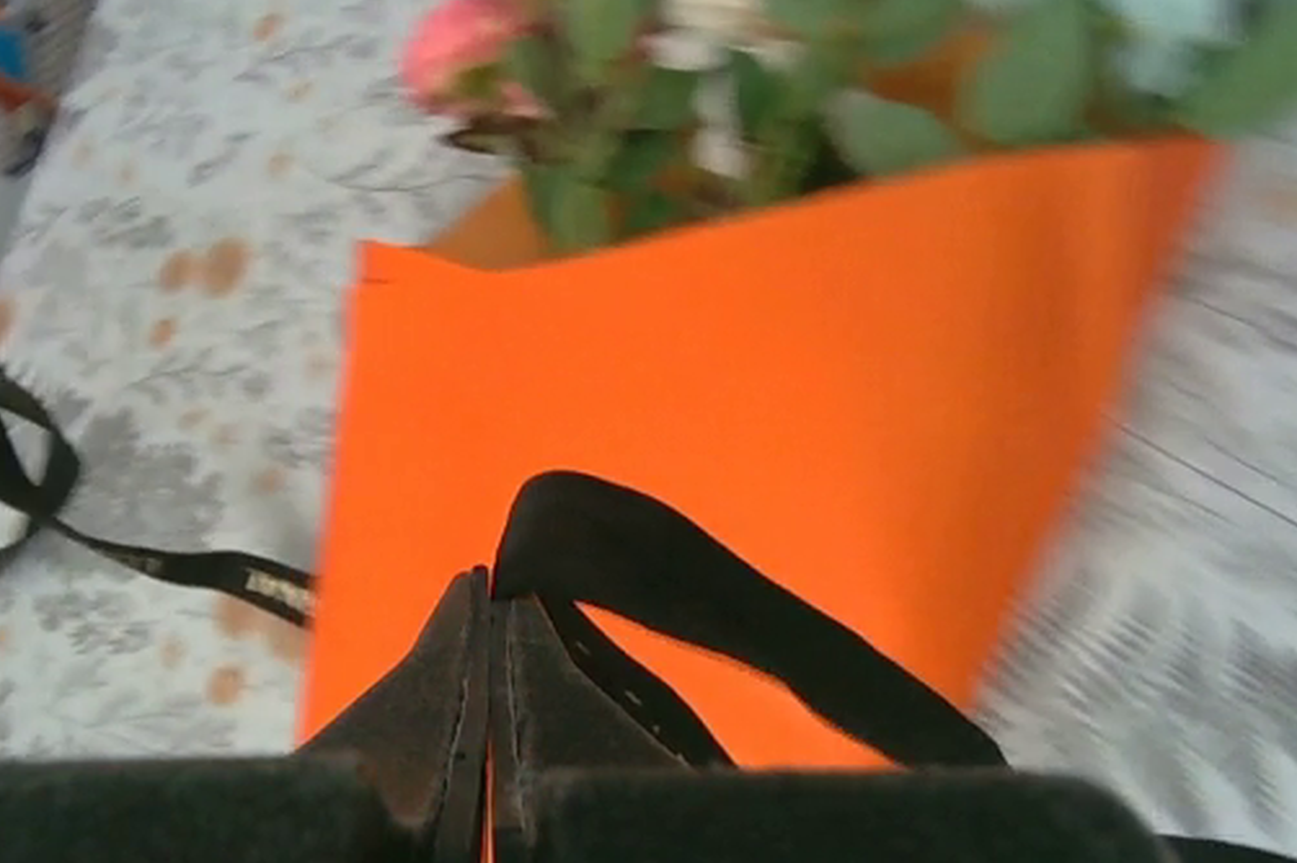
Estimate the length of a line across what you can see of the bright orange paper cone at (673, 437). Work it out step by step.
Real size ≈ 27.0 cm
Edge pixels: (339, 451), (1100, 421)
Apparent size = √((1100 − 339)² + (451 − 421)²) = 762 px
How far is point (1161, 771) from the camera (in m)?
0.308
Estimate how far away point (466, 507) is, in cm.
39.3
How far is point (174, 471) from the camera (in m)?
0.565
